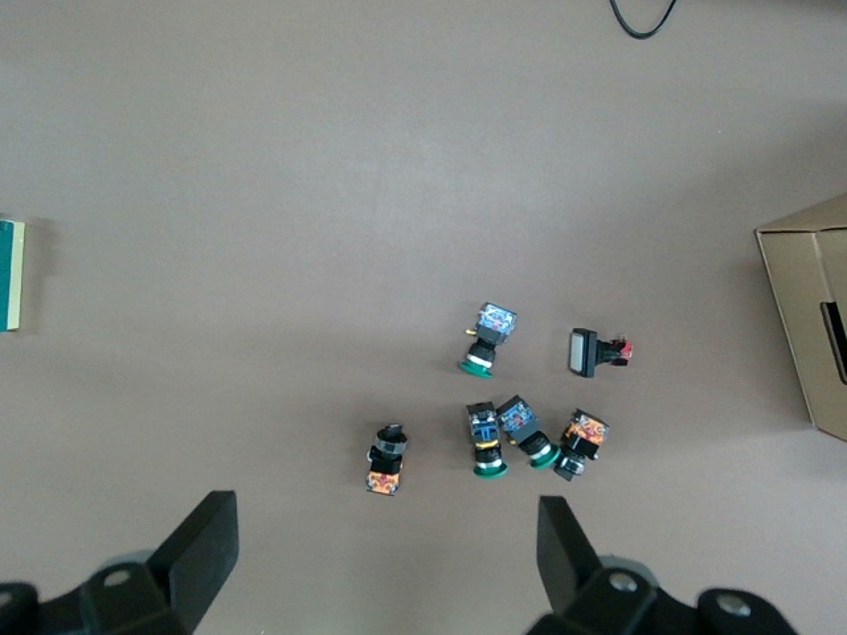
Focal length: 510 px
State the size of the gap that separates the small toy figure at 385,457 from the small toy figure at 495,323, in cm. 9.6 centimeters
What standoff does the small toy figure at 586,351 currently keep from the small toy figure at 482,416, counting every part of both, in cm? 9.5 centimeters
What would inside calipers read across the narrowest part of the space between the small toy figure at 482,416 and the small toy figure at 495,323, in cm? 3.4 centimeters
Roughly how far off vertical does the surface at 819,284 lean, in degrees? 4 degrees
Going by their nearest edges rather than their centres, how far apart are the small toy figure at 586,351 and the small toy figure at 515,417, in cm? 6.2 centimeters
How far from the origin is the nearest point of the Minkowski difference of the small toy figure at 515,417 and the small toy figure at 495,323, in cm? 3.9 centimeters
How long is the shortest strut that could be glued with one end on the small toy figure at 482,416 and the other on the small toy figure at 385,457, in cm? 7.1 centimeters
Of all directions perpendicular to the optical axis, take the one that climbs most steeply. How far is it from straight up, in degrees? 83 degrees
